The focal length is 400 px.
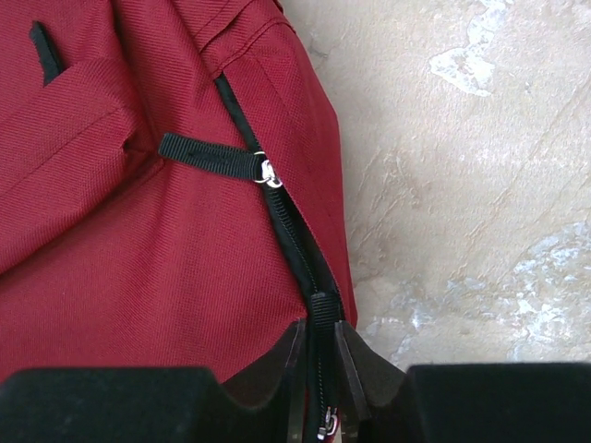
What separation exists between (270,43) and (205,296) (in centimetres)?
10.9

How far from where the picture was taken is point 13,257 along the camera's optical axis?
0.189m

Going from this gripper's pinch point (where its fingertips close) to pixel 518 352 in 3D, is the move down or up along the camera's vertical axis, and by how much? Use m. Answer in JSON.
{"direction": "down", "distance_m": 0.032}

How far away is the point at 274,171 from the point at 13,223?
0.120 metres

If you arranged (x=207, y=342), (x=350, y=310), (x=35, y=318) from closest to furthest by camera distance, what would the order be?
(x=350, y=310) < (x=207, y=342) < (x=35, y=318)

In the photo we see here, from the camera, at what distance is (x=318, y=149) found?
0.162 metres

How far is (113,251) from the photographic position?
0.626 ft

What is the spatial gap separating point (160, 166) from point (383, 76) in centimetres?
12.1

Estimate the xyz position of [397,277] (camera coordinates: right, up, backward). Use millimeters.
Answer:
(57, -31, -218)

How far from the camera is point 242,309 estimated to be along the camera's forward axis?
17.2 cm

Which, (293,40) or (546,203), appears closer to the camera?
(293,40)

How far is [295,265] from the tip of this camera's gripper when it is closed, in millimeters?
26

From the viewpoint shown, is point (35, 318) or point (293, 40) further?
point (35, 318)

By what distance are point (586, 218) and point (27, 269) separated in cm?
27.7

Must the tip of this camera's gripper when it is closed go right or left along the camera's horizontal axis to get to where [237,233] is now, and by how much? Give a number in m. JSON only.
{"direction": "left", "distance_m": 0.033}

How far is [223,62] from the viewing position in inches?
6.51

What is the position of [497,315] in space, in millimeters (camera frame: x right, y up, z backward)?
(107, -50, -204)

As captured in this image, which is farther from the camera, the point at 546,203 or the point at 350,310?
the point at 546,203

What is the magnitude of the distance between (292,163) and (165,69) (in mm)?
67

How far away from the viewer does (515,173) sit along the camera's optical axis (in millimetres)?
194

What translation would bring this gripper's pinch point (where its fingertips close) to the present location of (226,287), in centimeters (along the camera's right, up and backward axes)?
(-3.8, 1.0, -2.8)

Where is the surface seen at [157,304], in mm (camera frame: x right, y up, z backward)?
(-63, -38, -188)

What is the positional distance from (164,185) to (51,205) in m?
0.047

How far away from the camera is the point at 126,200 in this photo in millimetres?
184

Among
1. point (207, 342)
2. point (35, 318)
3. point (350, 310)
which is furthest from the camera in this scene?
point (35, 318)

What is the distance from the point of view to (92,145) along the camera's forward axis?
16.6 cm

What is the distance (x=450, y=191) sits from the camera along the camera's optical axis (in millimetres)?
205
